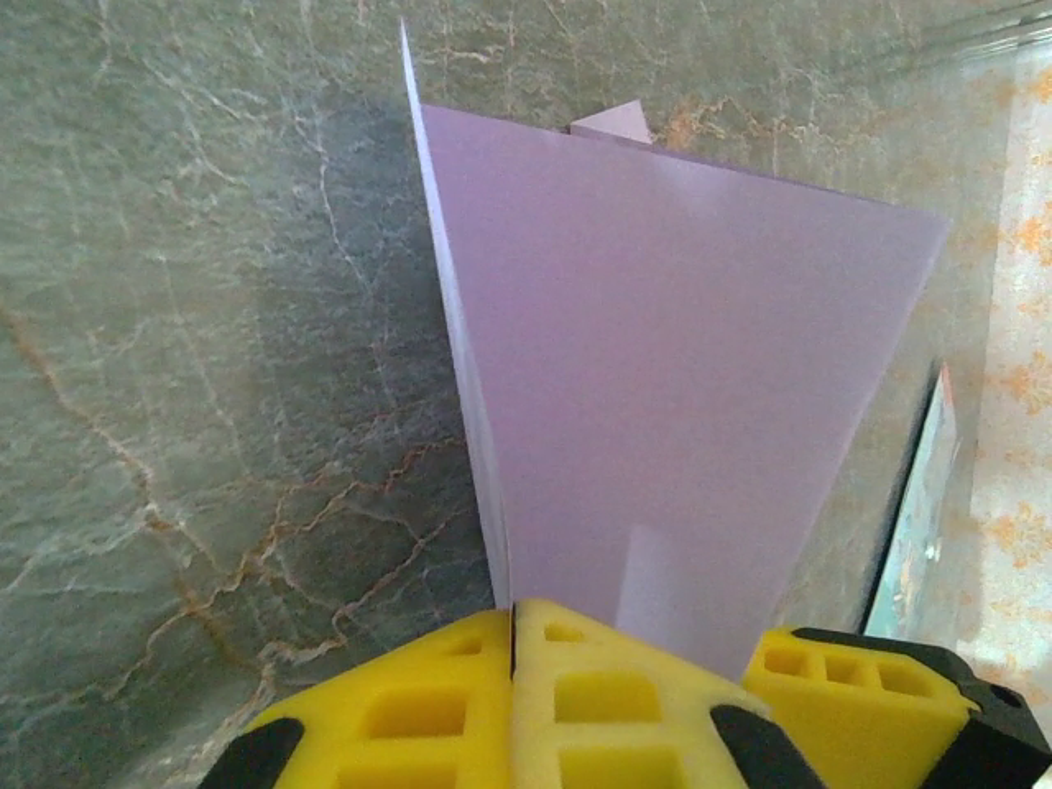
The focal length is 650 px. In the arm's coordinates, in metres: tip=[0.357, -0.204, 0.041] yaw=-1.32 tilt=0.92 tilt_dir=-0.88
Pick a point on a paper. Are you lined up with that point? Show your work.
Paper: pixel (678, 324)
Going straight down, the gripper lands at: (404, 587)
Error right in the picture: about 0.047 m
Error up in the picture: about 0.044 m
Picture right, in the arm's axes = (cos(yaw), sin(yaw)) = (cos(-1.32), sin(-1.32)) = (0.248, -0.969)
Picture up, in the arm's axes = (-sin(yaw), cos(yaw)) = (0.969, 0.248)
Move = error right * picture right + error up * picture up = 0.047 * (0.248, -0.969) + 0.044 * (0.969, 0.248) = (0.054, -0.035) m
New position = tip + move = (0.357, -0.204) + (0.054, -0.035) = (0.411, -0.239) m
Distance to move = sqrt(0.054^2 + (-0.035)^2) = 0.064 m
Lined up (within 0.02 m)? 0.064 >= 0.02, so no
